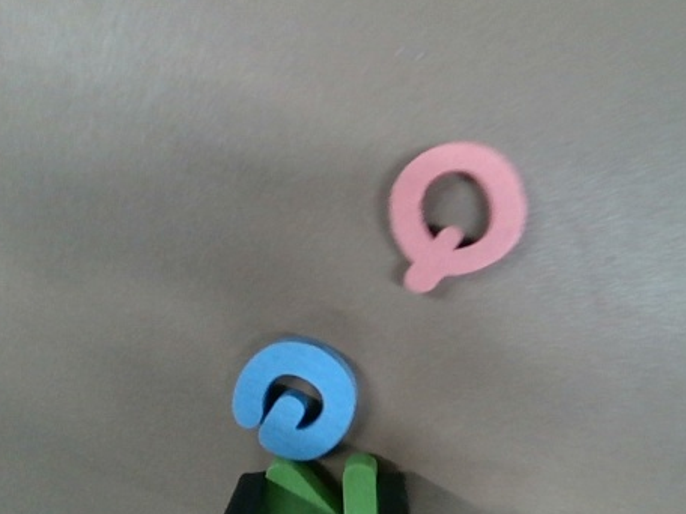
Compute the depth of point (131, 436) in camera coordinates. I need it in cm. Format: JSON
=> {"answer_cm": 17}
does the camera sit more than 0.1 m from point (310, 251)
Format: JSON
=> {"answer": true}
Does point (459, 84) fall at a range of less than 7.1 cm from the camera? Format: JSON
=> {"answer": false}
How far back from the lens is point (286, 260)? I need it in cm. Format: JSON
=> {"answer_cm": 16}
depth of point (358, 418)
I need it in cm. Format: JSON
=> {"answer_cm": 16}
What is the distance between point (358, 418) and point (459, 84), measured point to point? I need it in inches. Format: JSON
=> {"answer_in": 4}
